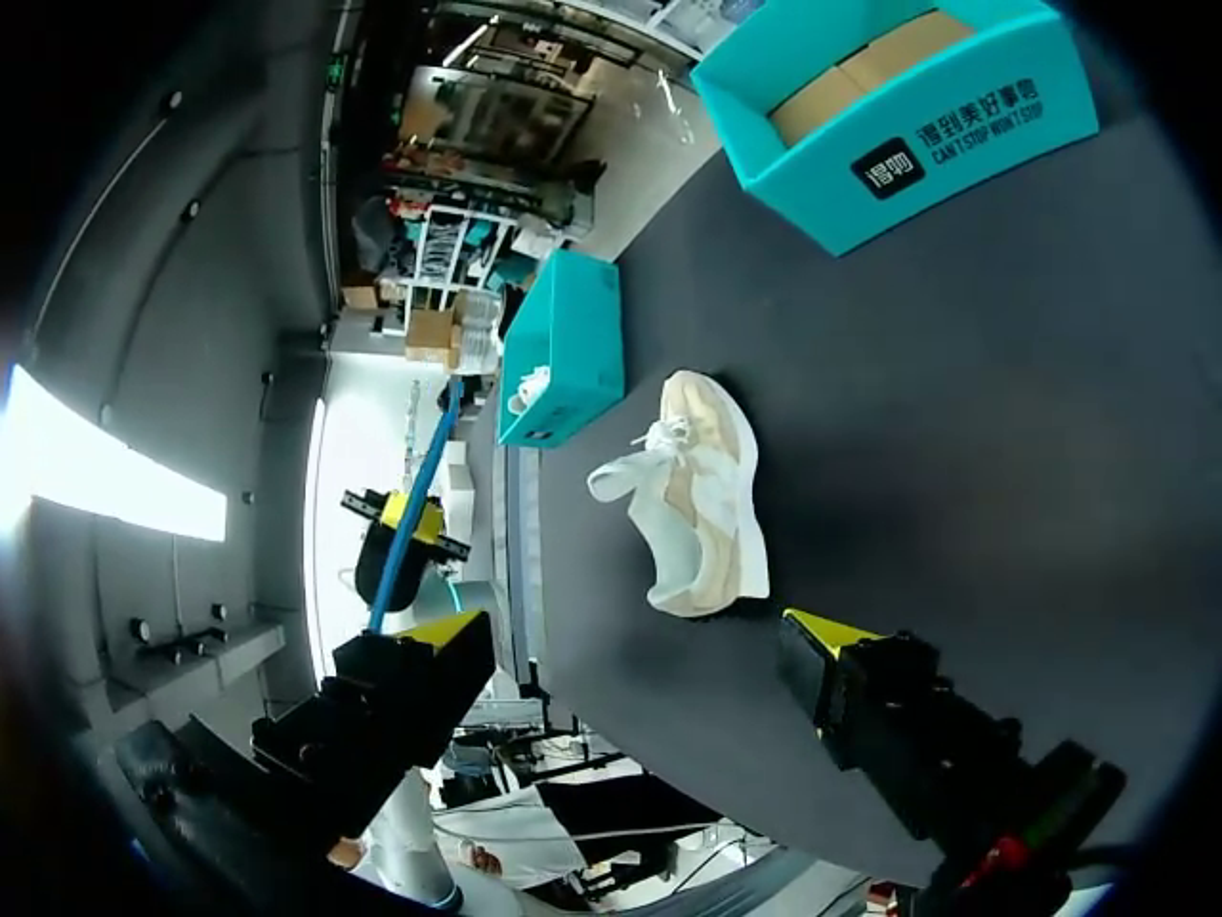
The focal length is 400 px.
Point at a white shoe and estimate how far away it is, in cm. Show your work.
Location: (690, 482)
Edges: (652, 424), (743, 594)
Span in pixels = sqrt((743 - 652)^2 + (594 - 424)^2) = 193 px
True span: about 20.3 cm
Depth = focal length * true span / span in pixels = 400 * 20.3 / 193 = 42.1 cm
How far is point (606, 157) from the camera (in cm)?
283.3
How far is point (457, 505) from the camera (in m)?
2.067
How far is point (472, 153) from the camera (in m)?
2.473
